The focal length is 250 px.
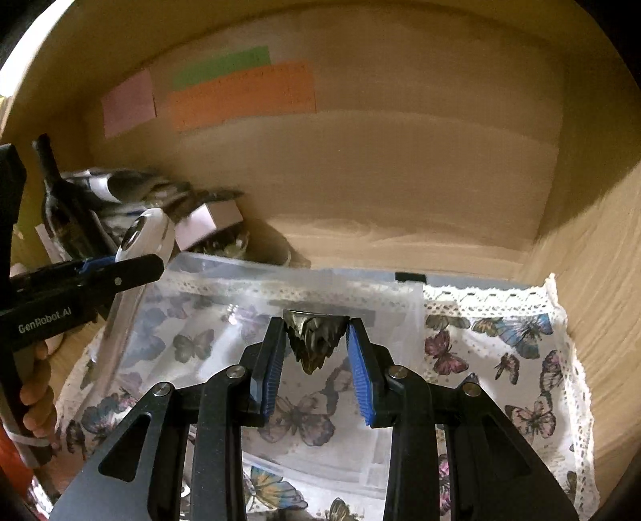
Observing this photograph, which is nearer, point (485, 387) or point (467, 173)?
point (485, 387)

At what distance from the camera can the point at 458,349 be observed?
21.4cm

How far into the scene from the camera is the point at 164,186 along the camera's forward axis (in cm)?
30.9

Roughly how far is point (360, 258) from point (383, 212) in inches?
3.05

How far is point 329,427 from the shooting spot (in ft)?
0.566

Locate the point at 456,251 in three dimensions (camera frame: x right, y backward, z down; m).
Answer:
(0.199, -0.305, -0.021)

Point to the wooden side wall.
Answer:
(601,261)

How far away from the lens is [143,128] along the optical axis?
275 mm

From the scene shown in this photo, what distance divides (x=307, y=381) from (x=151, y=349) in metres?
0.186

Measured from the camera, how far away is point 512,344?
0.203 metres

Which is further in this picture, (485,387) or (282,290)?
(282,290)

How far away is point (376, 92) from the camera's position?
0.210 metres

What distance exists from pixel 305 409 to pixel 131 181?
37.4cm

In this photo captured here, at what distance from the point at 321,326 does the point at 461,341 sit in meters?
0.190

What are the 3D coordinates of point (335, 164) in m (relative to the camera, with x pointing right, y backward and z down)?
(0.025, -0.274, -0.119)

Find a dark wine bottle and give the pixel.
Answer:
(60, 209)

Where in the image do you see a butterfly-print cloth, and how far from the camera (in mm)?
[501,361], 191 mm

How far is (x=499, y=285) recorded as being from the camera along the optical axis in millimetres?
251

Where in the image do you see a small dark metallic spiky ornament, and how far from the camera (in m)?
(315,337), 0.121 m

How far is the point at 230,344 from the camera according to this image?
9.69 inches

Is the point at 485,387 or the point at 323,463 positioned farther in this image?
the point at 485,387
